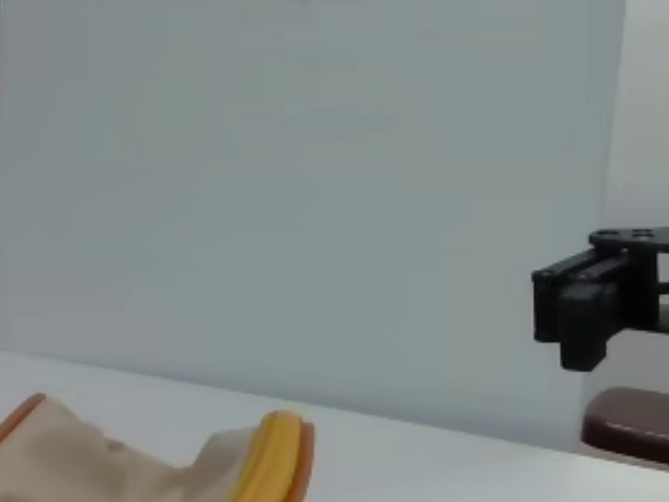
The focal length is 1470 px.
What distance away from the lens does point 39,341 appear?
0.993 meters

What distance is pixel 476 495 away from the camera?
2.608 ft

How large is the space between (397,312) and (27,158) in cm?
26.9

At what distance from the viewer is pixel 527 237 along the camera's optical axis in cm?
91.4

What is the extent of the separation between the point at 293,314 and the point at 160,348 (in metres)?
0.094

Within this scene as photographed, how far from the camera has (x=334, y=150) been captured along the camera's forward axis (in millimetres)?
934

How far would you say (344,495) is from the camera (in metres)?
0.771

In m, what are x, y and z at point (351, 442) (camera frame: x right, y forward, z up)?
(0.009, 0.868, -0.111)

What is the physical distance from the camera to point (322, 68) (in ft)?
3.053

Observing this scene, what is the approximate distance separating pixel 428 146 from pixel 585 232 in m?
0.108

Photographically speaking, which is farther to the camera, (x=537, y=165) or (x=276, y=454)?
(x=537, y=165)

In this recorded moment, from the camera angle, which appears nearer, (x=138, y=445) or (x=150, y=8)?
(x=138, y=445)

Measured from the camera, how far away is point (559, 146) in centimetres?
90.5

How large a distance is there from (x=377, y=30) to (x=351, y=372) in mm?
218

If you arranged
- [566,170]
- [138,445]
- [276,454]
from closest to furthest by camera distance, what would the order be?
1. [276,454]
2. [138,445]
3. [566,170]

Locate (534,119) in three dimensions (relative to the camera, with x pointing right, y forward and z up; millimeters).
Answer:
(122, 906, 81)

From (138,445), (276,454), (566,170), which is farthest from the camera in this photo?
(566,170)

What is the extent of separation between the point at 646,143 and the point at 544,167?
104.6 centimetres

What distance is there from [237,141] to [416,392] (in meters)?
0.195

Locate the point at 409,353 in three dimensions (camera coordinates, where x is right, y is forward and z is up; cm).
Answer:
(4.6, 93.7, -6.4)

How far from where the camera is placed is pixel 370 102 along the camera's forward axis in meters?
0.926

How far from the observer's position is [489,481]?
822 millimetres
